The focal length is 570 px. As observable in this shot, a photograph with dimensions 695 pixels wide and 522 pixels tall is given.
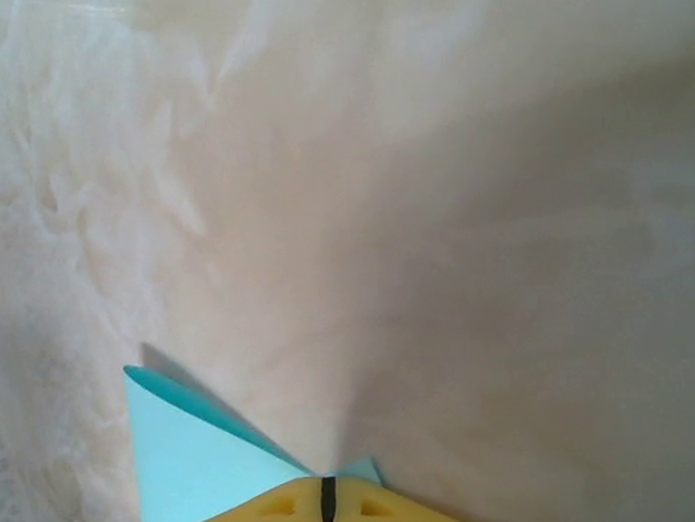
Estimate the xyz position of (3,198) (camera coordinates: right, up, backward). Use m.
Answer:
(-0.113, 0.021, -0.183)

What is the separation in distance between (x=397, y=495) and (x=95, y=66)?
0.108 metres

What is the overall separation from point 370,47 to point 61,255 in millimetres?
120

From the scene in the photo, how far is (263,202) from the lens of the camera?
9.5 centimetres

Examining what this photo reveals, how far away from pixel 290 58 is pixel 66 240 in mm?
100

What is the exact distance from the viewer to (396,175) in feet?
0.249

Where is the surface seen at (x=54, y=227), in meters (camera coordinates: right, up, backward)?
(-0.082, 0.009, -0.158)

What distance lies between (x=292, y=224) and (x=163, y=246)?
41 millimetres

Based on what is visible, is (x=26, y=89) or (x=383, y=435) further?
(x=26, y=89)

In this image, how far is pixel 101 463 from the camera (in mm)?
168

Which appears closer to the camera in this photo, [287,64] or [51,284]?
[287,64]

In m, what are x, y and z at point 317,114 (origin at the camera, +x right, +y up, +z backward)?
(-0.004, 0.021, -0.083)

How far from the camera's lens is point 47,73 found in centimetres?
14.3

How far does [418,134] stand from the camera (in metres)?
0.073

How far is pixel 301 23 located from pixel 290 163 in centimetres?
2.0

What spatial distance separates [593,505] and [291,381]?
2.01 inches

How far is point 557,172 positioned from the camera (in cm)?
6.2

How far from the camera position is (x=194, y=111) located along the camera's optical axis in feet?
0.339

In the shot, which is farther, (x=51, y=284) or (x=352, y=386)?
(x=51, y=284)

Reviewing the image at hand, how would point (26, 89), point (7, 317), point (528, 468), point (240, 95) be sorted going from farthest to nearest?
1. point (7, 317)
2. point (26, 89)
3. point (240, 95)
4. point (528, 468)

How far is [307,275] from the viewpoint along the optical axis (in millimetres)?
91

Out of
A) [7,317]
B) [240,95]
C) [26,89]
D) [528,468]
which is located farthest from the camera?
[7,317]

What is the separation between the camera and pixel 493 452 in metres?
0.073
